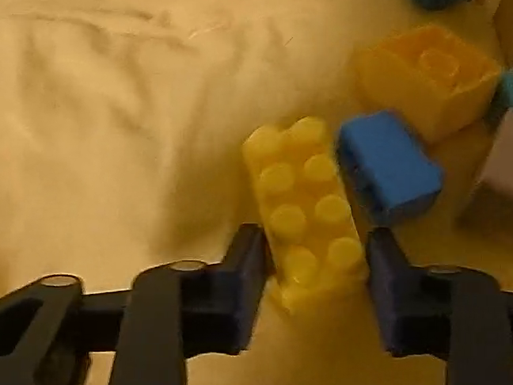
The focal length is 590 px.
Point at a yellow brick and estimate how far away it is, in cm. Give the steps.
Location: (313, 238)
Opposite edges: (262, 221), (348, 202)
Span in pixels = √((348 - 262)² + (221 - 202)²) = 88 px
Physical span ≈ 2.2 cm
Depth = focal length · physical span / span in pixels = 590 · 2.2 / 88 = 14.8 cm
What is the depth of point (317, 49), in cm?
20.8
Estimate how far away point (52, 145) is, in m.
0.173
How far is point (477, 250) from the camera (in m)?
0.172
